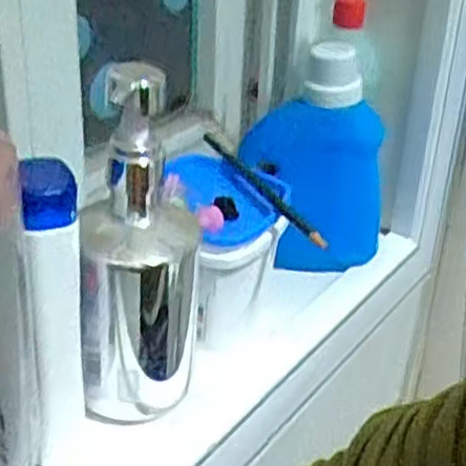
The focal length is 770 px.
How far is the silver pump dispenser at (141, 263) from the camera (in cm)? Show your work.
Edges: (141, 61), (141, 423)
Real size ≈ 20.1 cm
Size in pixels = 423 - 61 = 362 px
Distance from the camera = focal length × real size / size in pixels = 770 × 20.1 / 362 = 42.8 cm
